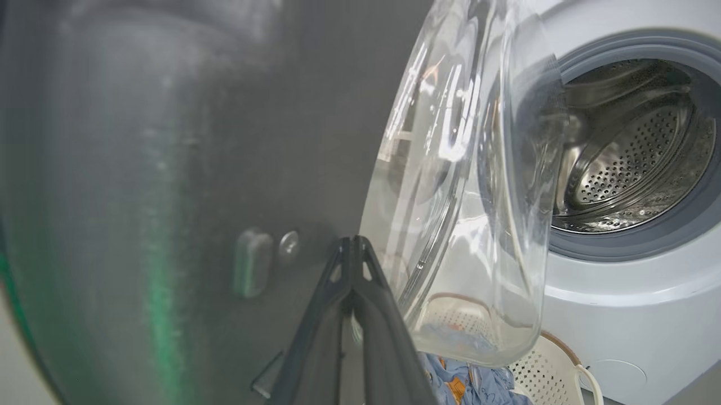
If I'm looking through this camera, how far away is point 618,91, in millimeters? around 534 mm
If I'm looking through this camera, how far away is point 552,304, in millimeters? around 474 mm
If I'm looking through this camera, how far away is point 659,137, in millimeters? around 554 mm
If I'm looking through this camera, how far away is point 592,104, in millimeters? around 569 mm
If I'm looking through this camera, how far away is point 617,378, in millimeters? around 478 mm
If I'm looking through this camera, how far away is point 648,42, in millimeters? around 307 mm
